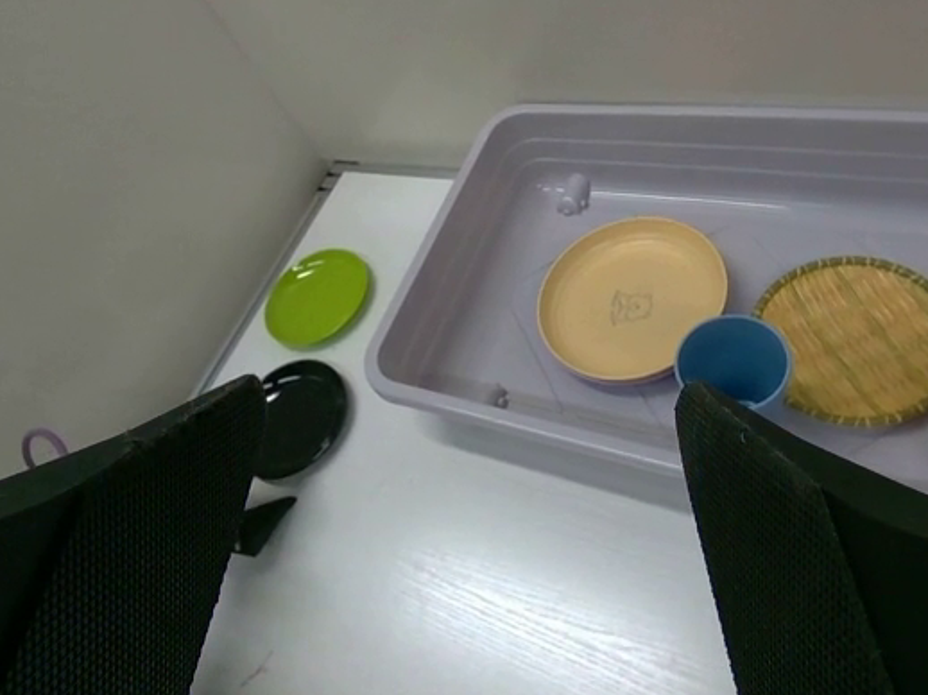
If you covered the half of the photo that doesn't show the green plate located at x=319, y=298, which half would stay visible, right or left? Left.
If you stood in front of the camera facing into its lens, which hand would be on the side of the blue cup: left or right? Left.
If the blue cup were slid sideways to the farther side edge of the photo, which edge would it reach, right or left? Left.
